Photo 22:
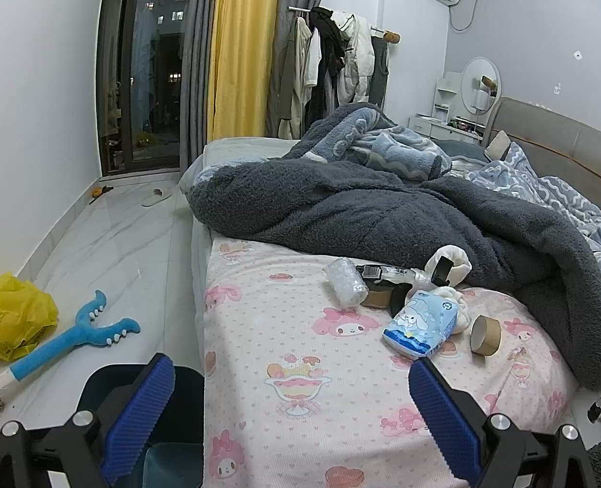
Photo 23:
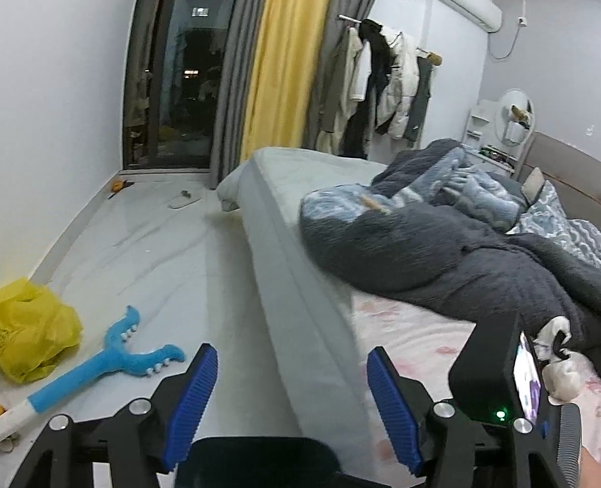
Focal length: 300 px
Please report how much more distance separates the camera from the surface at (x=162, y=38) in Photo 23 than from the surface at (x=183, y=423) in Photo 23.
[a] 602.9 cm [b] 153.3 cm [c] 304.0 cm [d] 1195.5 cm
b
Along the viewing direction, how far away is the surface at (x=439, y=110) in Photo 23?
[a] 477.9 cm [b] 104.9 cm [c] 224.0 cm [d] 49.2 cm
c
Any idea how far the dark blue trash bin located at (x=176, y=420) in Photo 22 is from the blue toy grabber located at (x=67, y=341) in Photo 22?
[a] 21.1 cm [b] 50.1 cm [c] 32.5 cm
b
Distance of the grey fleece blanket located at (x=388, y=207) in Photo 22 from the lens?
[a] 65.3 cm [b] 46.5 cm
b
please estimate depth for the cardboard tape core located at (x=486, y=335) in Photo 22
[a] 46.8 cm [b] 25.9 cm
b
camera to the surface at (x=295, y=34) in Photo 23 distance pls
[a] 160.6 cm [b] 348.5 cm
a
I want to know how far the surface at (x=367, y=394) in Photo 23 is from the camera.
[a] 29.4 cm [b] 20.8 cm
a
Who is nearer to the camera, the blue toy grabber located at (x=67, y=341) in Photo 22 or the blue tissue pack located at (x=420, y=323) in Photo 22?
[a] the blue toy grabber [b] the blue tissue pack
b
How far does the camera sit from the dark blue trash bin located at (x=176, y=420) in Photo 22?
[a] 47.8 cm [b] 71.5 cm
a
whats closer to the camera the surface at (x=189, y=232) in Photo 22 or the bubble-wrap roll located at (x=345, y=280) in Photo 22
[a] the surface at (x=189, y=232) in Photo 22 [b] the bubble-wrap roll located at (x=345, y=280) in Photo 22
b
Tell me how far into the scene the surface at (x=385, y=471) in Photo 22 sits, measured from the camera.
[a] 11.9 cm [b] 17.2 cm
b
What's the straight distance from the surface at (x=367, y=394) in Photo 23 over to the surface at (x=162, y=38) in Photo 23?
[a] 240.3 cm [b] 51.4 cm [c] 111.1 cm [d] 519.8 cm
a
